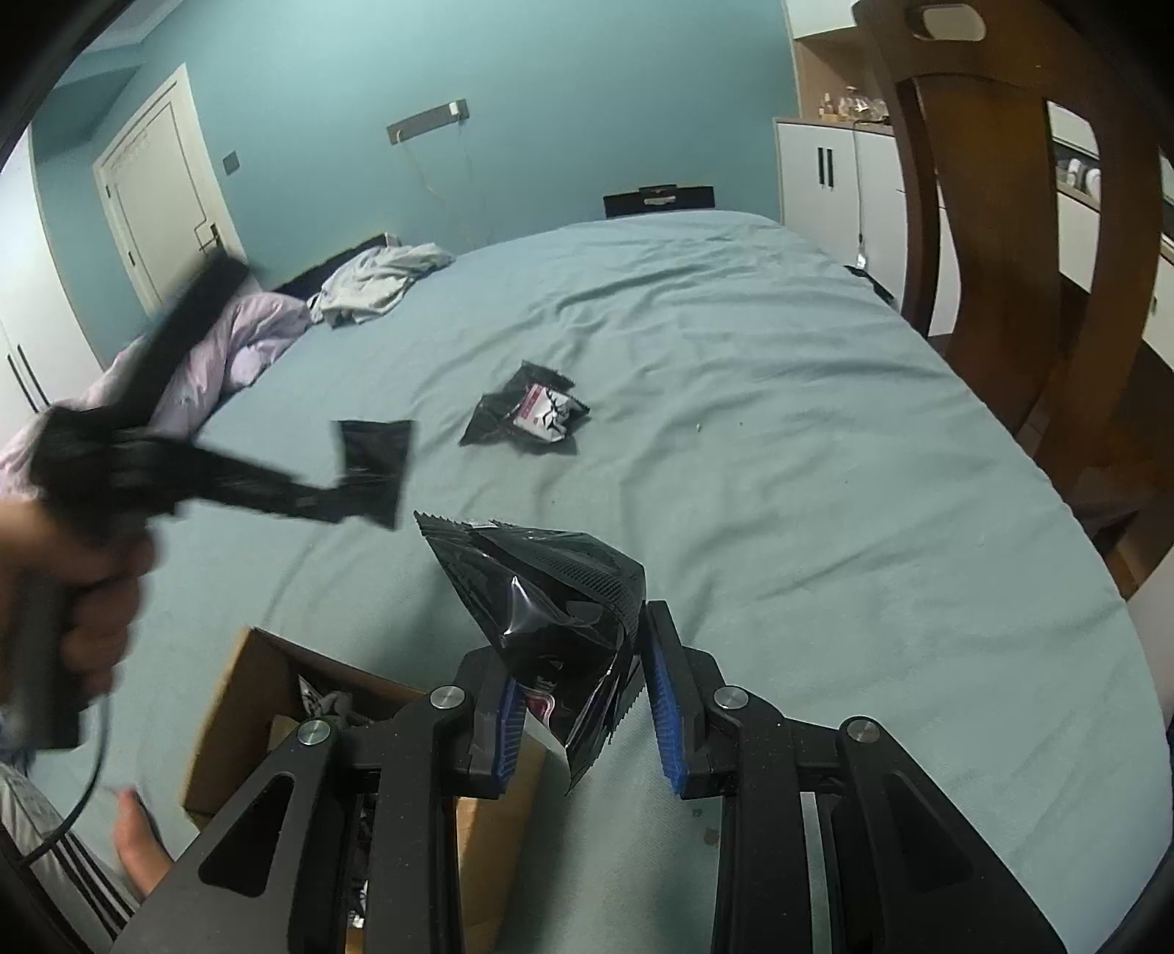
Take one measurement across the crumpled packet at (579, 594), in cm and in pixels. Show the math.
Actual span ≈ 4.1 cm
Edge pixels: (493, 649), (635, 560)
Span in pixels = √((635 − 493)² + (649 − 560)²) = 168 px
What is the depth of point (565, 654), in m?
0.094
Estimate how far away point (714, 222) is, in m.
0.743
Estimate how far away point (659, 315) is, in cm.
48.1
